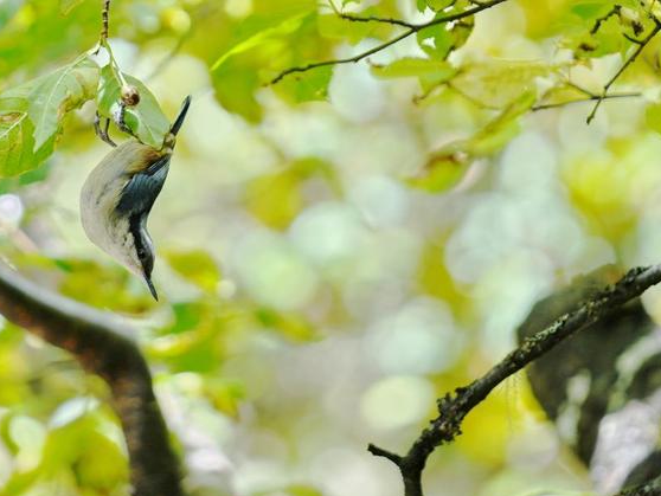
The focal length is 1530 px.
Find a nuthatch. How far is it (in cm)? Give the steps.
Location: (128, 199)
Edges: (114, 256), (187, 97)
Size in pixels = sqrt((187 - 114)^2 + (256 - 97)^2) = 175 px
Real size ≈ 10.5 cm
Distance = focal length * real size / size in pixels = 1530 * 10.5 / 175 = 91.8 cm
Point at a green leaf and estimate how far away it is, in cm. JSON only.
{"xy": [21, 123], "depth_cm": 81.3}
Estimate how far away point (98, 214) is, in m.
0.924
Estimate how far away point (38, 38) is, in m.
1.162
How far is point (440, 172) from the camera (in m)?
1.117
